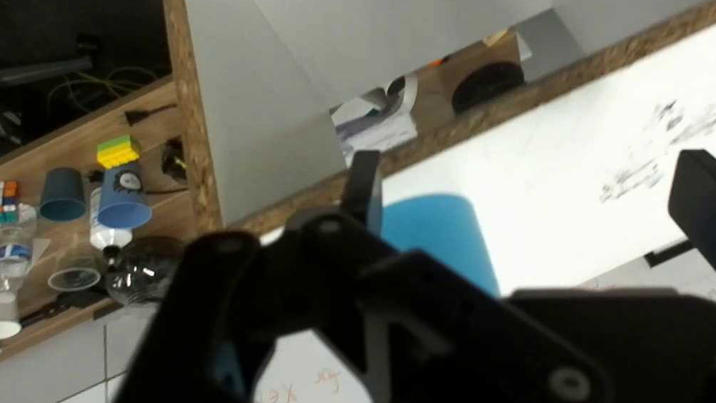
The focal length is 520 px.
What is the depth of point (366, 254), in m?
0.103
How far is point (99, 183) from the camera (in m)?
1.044
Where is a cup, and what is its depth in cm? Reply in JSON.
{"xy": [63, 188], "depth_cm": 98.4}
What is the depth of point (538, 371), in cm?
7.0
